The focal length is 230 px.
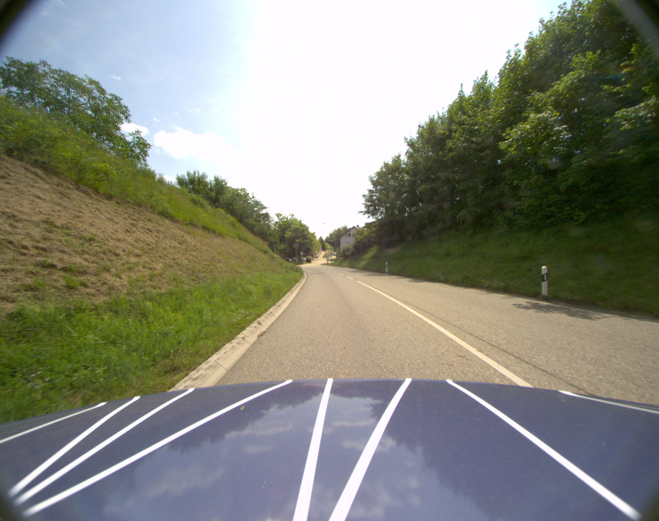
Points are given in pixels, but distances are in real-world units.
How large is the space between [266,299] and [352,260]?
110ft

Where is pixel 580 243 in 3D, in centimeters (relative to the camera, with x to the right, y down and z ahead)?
(918, -72, 851)

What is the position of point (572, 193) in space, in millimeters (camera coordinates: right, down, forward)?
(10181, -2935, 9728)

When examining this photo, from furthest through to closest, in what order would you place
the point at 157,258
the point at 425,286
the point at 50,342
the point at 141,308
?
the point at 425,286 → the point at 157,258 → the point at 141,308 → the point at 50,342

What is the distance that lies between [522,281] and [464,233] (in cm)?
873

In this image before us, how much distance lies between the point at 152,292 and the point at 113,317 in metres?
1.25

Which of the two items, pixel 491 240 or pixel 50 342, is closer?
pixel 50 342

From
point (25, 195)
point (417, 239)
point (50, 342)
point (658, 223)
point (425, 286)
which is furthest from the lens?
point (417, 239)

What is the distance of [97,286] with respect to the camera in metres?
4.15

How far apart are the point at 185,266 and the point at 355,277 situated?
541 inches

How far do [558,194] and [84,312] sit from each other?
16368mm

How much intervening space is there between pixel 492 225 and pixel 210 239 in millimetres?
17205

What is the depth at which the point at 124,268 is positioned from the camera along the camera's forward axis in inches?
201

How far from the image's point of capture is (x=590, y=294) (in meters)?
6.99

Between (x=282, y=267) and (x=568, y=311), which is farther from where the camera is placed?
(x=282, y=267)

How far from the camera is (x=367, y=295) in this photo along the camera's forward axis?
1046 centimetres

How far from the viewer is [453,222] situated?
61.1 feet

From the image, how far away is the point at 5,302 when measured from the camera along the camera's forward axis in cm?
291

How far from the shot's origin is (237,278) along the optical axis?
9.78 m

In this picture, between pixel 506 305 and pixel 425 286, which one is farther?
pixel 425 286

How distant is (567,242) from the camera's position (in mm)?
9080

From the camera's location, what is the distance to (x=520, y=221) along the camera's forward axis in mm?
11676

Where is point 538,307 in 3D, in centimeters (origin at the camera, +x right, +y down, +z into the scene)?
(638, 136, 710)
